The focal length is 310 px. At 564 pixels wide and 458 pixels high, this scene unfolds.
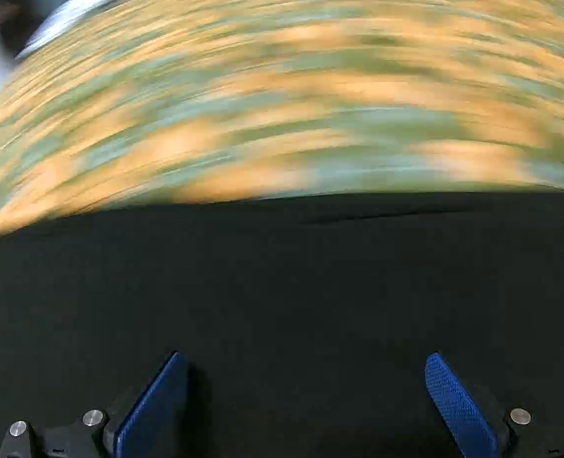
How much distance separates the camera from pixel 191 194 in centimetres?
14.9

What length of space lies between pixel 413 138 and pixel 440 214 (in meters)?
0.053

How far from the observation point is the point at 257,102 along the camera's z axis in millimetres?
193

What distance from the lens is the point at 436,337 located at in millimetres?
101

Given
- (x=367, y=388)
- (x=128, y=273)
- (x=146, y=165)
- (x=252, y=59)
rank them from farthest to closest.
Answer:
1. (x=252, y=59)
2. (x=146, y=165)
3. (x=128, y=273)
4. (x=367, y=388)

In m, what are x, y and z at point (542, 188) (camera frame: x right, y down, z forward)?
(0.148, -0.029, 0.127)

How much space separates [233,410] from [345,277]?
0.224 ft

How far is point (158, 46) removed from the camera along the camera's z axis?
30.3 centimetres

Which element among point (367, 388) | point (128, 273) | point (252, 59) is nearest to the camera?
point (367, 388)

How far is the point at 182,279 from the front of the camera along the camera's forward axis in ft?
0.416

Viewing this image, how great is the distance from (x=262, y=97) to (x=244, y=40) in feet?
0.424

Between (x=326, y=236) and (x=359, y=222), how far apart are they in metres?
0.016

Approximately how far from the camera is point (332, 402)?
0.096 meters

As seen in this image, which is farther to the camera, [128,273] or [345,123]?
[345,123]

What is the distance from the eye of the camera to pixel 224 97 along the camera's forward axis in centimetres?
20.3

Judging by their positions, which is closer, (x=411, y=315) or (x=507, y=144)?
(x=411, y=315)

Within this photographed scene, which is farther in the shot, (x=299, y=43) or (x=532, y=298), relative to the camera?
(x=299, y=43)

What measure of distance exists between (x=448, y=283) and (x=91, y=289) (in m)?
0.165

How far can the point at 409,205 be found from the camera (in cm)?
13.0

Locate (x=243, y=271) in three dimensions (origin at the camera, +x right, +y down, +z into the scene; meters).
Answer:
(-0.016, 0.017, 0.125)

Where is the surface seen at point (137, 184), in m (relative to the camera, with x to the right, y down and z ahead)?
(-0.082, -0.027, 0.158)

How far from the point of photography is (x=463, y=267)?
4.45 inches

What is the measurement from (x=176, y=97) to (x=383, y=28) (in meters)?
0.213
